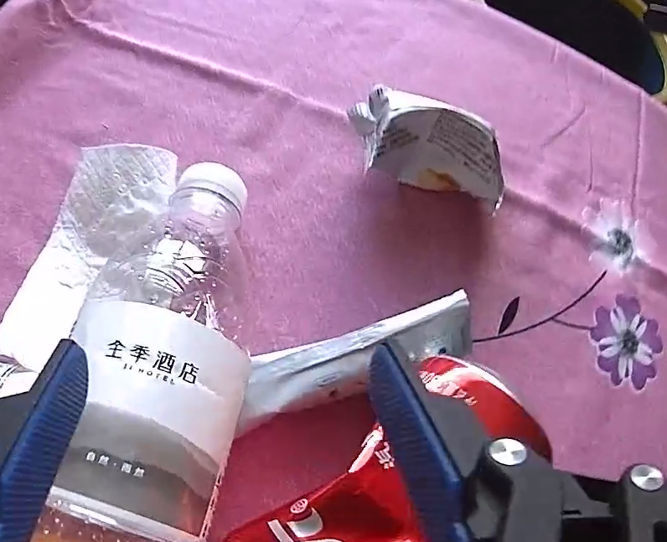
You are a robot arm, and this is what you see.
From where this photo was taken, how far away is the crumpled carton at [439, 149]?
1: 47 cm 2: 23 cm 3: 97 cm 4: 11 cm
Answer: 2
Between the crumpled carton at [439, 149] and the paper towel at [95, 225], how far is it?
1: 33 cm 2: 16 cm
Answer: 2
The paper towel at [95, 225] is it farther from camera than the spot at pixel [581, 178]?
1: Yes 2: No
Answer: 2
